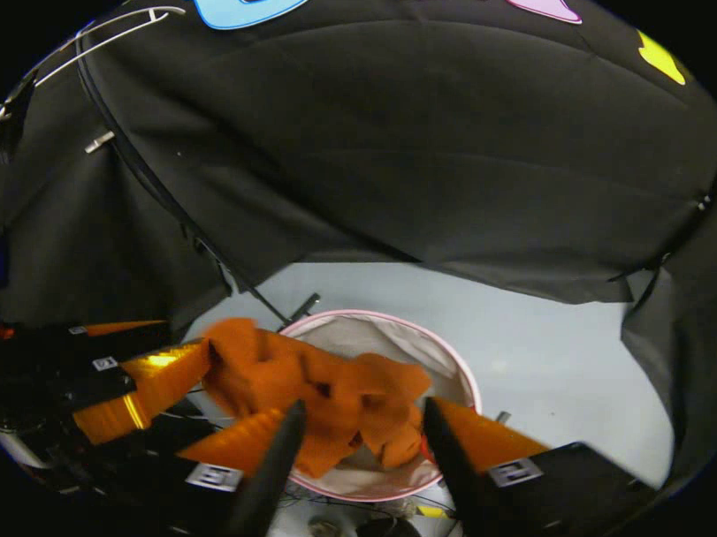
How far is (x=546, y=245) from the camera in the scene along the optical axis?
0.708 meters

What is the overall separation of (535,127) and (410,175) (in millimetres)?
315

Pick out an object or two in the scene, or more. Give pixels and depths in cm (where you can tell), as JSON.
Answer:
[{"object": "garment", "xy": [313, 378]}, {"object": "hamper", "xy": [465, 370]}, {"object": "bare white wire hanger", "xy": [126, 32]}, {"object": "pale floor", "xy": [560, 351], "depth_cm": 81.8}]

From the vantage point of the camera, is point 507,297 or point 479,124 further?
point 507,297

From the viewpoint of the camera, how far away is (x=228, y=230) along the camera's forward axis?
0.986m

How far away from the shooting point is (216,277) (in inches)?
42.89

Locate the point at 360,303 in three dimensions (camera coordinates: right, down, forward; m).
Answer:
(0.006, 0.138, 0.980)

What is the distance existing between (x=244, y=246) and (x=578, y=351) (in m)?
1.389

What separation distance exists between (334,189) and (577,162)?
60.7 cm

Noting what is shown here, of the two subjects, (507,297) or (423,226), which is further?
(507,297)

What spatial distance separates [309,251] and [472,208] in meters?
0.602

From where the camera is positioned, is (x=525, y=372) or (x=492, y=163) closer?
(x=492, y=163)

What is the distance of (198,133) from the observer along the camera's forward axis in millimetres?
617

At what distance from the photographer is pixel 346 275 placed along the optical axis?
3.371ft

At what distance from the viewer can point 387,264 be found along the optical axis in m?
1.038

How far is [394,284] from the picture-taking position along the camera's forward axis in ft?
3.306

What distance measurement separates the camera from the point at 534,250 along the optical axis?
2.437ft

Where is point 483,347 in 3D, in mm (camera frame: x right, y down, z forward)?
(441, 313, 896)
